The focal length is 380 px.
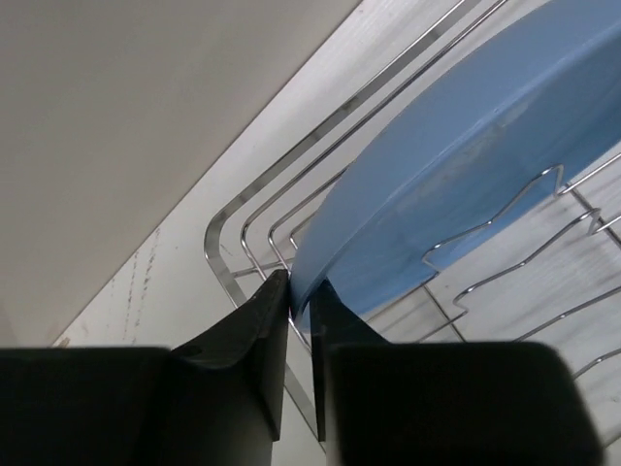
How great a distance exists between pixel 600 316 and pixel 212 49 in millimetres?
315

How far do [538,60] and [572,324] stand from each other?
9.19 inches

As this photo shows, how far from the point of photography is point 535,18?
0.085 m

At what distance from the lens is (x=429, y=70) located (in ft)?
0.923

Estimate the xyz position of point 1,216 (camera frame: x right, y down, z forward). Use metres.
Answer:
(-0.214, -0.015, 0.257)

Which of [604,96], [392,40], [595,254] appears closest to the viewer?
[604,96]

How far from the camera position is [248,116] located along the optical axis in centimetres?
33.4

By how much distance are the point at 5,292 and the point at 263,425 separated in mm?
354

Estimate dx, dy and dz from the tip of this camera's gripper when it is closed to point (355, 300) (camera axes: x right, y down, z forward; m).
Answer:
(0.028, 0.017, 0.054)

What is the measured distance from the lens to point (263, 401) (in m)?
0.071

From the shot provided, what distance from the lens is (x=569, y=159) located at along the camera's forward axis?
0.183m

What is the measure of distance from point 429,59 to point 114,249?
0.328m

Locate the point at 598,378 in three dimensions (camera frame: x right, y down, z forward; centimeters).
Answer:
(18.7, 9.1, 24.6)

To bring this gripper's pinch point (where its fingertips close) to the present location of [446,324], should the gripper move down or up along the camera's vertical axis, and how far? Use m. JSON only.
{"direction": "down", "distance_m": 0.047}

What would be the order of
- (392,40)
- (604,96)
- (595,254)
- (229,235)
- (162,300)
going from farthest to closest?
(162,300) > (229,235) > (392,40) > (595,254) > (604,96)

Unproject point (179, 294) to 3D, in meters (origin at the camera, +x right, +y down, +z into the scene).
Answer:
(-0.129, 0.054, 0.365)

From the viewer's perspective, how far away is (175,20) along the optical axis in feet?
0.743

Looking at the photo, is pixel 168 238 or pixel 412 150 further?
pixel 168 238

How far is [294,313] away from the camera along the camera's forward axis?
0.127 meters

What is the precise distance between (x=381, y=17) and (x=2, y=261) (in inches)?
13.73

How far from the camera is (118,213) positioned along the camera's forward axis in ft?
1.092

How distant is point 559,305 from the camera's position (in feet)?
0.830

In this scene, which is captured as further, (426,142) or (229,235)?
(229,235)

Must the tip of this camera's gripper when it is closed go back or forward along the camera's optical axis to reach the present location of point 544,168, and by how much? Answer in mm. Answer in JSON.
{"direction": "forward", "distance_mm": 37}

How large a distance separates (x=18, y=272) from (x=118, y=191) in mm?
106

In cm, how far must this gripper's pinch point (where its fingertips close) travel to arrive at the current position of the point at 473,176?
9.6

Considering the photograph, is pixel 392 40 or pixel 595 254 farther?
pixel 392 40
